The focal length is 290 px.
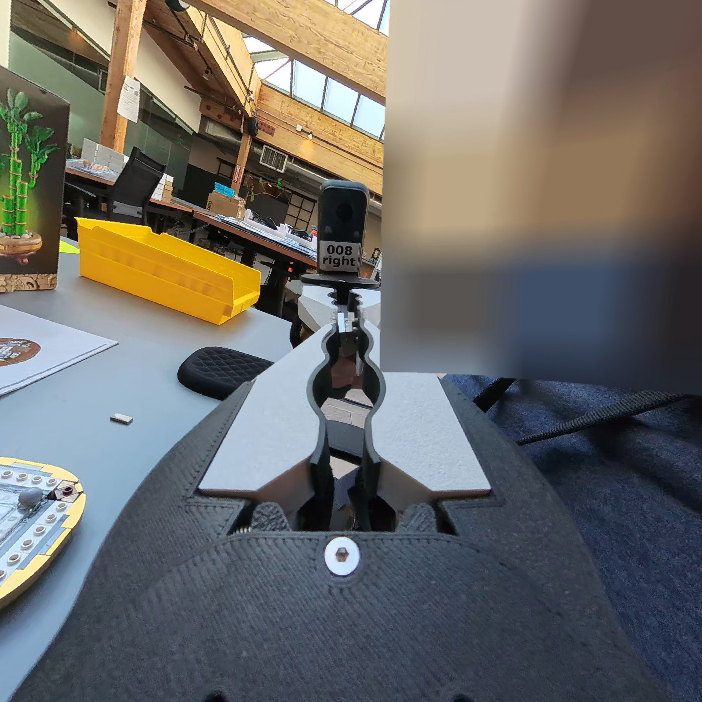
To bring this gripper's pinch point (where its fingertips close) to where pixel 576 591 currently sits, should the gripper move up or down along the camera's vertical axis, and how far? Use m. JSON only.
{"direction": "down", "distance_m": 0.054}

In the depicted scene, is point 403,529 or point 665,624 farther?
point 665,624

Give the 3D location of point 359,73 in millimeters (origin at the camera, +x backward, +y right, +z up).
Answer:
(-3643, 102, 3435)

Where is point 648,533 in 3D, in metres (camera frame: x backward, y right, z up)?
(-0.117, 0.118, -0.073)

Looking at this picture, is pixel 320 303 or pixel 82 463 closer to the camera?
pixel 320 303

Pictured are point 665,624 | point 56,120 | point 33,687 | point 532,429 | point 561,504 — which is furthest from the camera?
point 56,120

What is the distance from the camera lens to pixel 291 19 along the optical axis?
3.43 meters

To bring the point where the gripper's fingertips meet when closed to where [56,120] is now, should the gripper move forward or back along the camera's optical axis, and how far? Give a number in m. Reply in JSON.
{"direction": "forward", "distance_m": 0.232}

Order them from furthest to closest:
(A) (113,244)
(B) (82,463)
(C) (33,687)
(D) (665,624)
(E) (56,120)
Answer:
(A) (113,244) → (E) (56,120) → (B) (82,463) → (D) (665,624) → (C) (33,687)

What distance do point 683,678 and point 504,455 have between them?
0.10 metres

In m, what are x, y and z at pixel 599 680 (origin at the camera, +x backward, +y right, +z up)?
(-0.038, 0.032, -0.043)

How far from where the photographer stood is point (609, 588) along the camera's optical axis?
11.2cm

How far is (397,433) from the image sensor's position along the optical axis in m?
0.08

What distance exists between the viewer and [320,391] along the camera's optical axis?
101 mm

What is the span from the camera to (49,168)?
1.306 ft

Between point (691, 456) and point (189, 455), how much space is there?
0.20 meters

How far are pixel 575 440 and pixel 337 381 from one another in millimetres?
174

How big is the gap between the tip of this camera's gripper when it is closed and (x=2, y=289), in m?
0.53

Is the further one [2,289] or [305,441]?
[2,289]

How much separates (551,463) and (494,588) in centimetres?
15.2

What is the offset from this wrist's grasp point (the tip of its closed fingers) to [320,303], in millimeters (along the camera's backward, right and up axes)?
(-29, -18, 15)

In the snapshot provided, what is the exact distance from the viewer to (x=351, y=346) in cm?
14.6

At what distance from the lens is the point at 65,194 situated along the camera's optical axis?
6.680 ft

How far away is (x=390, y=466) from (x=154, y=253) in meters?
0.63

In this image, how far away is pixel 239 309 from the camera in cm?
62.9

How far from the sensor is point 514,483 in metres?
0.07

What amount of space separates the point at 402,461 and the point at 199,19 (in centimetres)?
698.4
